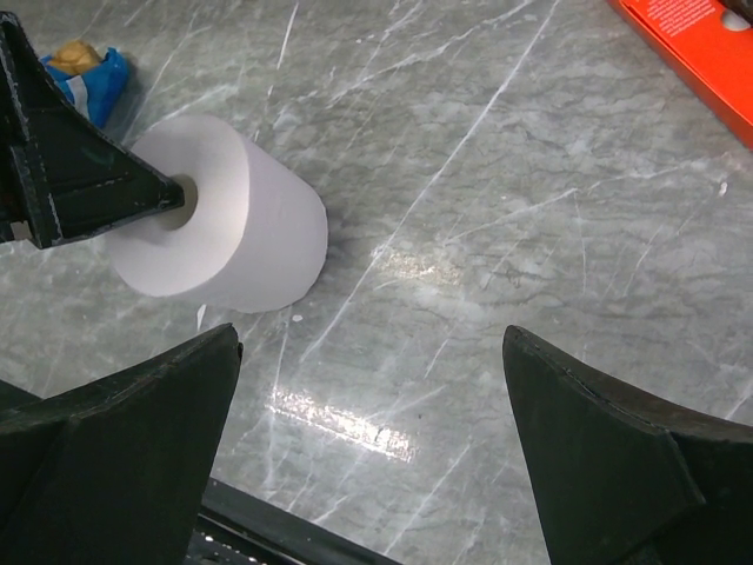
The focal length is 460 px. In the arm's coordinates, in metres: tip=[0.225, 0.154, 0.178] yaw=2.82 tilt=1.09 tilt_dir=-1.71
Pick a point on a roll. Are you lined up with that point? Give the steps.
Roll: at (244, 246)
Where the gripper would land if lowered straight down: (462, 354)
Error right in the image ≈ -0.102 m
Error up in the image ≈ 0.057 m
Image right, in the arm's axes = (cos(yaw), sin(yaw)) = (cos(2.82), sin(2.82)) = (-0.949, 0.316)
Image up, in the arm's axes = (-sin(yaw), cos(yaw)) = (-0.316, -0.949)
Move = error right × image right + error up × image up = -0.102 × (-0.949, 0.316) + 0.057 × (-0.316, -0.949) = (0.079, -0.086) m
New position = tip + move = (0.225, 0.154) + (0.079, -0.086) = (0.304, 0.068) m
Length of the move = √(0.079² + (-0.086)²) = 0.117 m
Lined up (within 0.02 m)? 0.117 ≥ 0.02, so no
